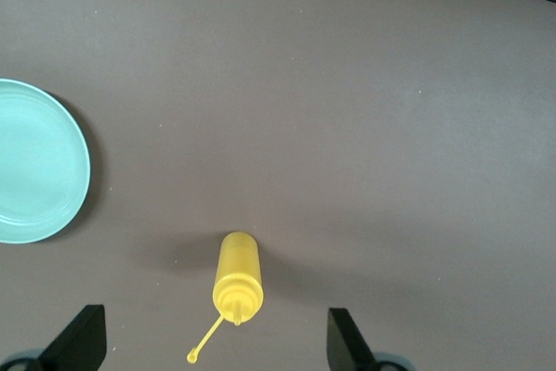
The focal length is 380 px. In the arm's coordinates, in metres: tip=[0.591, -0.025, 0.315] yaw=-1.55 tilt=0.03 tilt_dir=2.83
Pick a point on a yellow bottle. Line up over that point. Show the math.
Yellow bottle: pixel (239, 284)
Spot straight below the gripper: (236, 187)
Error right in the image ≈ 0.006 m
Error up in the image ≈ -0.067 m
Image right, in the arm's axes = (cos(yaw), sin(yaw)) = (cos(-1.55), sin(-1.55)) = (0.021, -1.000)
Image up, in the arm's axes = (-sin(yaw), cos(yaw)) = (1.000, 0.021)
Move = error right × image right + error up × image up = 0.006 × (0.021, -1.000) + (-0.067) × (1.000, 0.021) = (-0.067, -0.007) m
Goal = tip + move = (0.591, -0.025) + (-0.067, -0.007) = (0.524, -0.032) m
Length of the move = √((-0.067)² + (-0.007)²) = 0.067 m
Lined up to begin with (within 0.02 m)? 0.067 ≥ 0.02, so no
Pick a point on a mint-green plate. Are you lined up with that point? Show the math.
Mint-green plate: pixel (8, 161)
Spot straight below the gripper: (236, 187)
Error right in the image ≈ -0.284 m
Error up in the image ≈ 0.038 m
Image right, in the arm's axes = (cos(yaw), sin(yaw)) = (cos(-1.55), sin(-1.55)) = (0.021, -1.000)
Image up, in the arm's axes = (-sin(yaw), cos(yaw)) = (1.000, 0.021)
Move = error right × image right + error up × image up = -0.284 × (0.021, -1.000) + 0.038 × (1.000, 0.021) = (0.032, 0.285) m
Goal = tip + move = (0.591, -0.025) + (0.032, 0.285) = (0.623, 0.260) m
Length of the move = √(0.032² + 0.285²) = 0.287 m
Lined up (within 0.02 m)? 0.287 ≥ 0.02, so no
